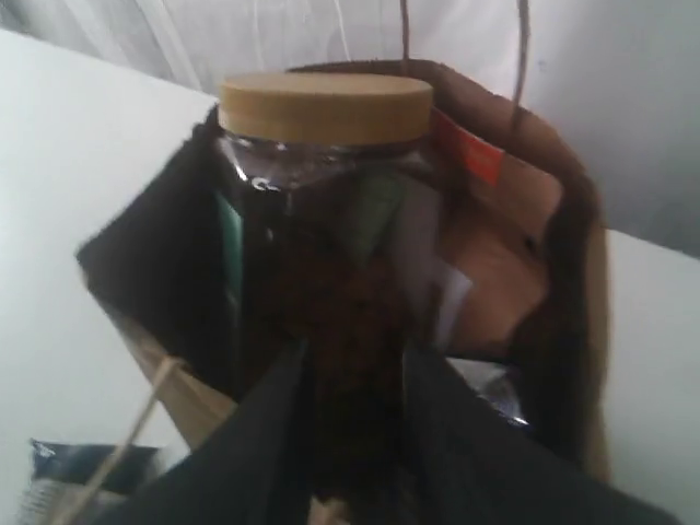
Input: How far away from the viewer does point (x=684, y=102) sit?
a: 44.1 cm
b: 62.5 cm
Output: a
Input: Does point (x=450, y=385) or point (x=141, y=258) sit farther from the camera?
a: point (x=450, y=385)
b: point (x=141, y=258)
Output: b
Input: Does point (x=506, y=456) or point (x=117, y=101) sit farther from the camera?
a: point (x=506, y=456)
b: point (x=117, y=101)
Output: b
